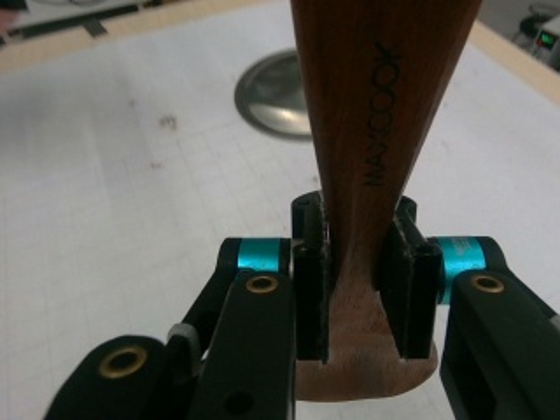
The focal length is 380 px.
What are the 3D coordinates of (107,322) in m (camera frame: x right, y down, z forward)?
(-0.109, 0.072, 0.252)

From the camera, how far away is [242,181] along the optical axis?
31.5cm

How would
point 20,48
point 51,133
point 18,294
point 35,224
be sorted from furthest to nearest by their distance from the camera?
1. point 20,48
2. point 51,133
3. point 35,224
4. point 18,294

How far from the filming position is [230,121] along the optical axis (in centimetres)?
36.0

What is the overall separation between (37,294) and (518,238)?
13.26 inches

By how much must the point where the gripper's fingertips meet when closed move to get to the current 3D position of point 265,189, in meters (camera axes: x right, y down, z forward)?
(-0.029, -0.022, 0.196)

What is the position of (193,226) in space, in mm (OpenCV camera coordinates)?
(-64, 12, 291)

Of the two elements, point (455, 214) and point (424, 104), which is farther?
point (455, 214)

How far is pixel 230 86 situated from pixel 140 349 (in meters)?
0.369

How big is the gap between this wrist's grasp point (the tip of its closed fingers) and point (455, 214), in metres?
0.201

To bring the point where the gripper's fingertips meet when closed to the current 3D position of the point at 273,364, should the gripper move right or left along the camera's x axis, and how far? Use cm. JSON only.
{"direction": "left", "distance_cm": 1.9}

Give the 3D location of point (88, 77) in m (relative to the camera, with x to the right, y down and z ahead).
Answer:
(-0.203, -0.141, 0.422)

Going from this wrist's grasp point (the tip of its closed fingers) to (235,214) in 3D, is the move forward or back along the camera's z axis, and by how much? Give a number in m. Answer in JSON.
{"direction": "forward", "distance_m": 0.184}

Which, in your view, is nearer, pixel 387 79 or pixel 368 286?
pixel 387 79

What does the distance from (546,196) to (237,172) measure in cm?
24.7

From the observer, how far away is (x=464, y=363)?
0.064m

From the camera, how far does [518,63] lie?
1.271 ft

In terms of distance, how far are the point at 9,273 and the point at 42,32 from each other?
185.8 centimetres

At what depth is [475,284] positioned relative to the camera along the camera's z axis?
2.52 inches

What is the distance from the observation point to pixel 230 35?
17.86 inches

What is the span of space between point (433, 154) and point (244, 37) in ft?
0.881

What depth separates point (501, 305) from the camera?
5.8 centimetres

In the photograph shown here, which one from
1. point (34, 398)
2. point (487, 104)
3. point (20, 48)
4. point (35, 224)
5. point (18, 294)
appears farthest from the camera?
point (20, 48)

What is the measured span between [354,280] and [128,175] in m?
0.280

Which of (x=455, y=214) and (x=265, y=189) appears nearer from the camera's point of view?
(x=455, y=214)

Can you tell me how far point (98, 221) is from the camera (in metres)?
0.303

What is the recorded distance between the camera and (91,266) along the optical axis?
27.9 centimetres
